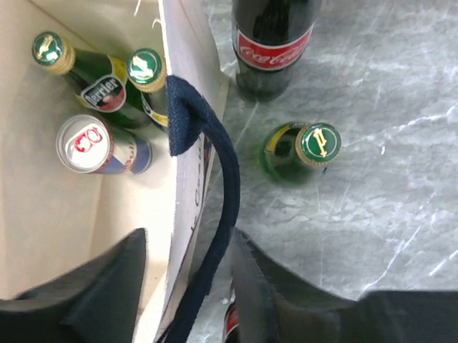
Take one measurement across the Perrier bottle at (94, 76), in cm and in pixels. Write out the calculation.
True span ≈ 4.7 cm
Opposite edges: (79, 99), (109, 56)
Span in the image = √((109 - 79)² + (99 - 56)²) = 52 px
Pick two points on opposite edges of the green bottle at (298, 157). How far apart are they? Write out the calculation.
True span ≈ 5.5 cm
Opposite edges: (298, 185), (300, 122)
Span in the image = √((300 - 298)² + (185 - 122)²) = 63 px
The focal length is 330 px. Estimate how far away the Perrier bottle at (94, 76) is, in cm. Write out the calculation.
Depth = focal length × true span / span in the image = 330 × 4.7 / 52 = 29.8 cm
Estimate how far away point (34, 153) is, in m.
0.304
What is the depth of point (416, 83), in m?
0.368
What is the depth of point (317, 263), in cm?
39.5
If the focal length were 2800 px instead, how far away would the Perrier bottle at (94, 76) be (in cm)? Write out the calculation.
Depth = focal length × true span / span in the image = 2800 × 4.7 / 52 = 253.1 cm
